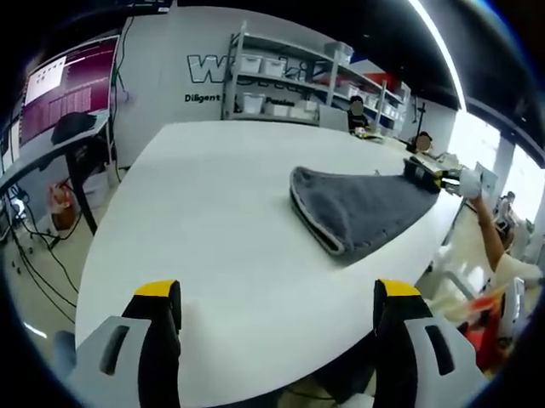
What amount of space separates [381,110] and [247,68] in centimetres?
282.6

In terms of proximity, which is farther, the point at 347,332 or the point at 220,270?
the point at 220,270

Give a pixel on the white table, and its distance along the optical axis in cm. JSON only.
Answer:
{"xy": [213, 221], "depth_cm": 21.5}

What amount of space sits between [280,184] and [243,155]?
0.574 feet

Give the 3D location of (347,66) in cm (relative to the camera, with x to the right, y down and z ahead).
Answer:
(116.7, -224.6, 215.2)

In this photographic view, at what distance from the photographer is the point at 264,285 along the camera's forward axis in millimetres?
150

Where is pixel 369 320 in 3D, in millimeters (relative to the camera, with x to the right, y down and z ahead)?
(84, 106, 121)

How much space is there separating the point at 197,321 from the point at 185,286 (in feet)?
0.120

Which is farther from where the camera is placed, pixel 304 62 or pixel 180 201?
pixel 304 62

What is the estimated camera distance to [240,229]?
0.690 ft

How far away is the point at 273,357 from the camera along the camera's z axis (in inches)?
3.69

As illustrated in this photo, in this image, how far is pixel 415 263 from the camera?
18.7cm

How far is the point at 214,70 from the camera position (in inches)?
77.47

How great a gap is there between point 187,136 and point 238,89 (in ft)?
7.422

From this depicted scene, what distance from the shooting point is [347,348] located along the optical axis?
0.327ft

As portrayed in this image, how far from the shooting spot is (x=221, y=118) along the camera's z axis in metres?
2.451

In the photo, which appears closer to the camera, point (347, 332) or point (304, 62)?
point (347, 332)

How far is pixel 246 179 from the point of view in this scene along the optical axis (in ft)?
1.068
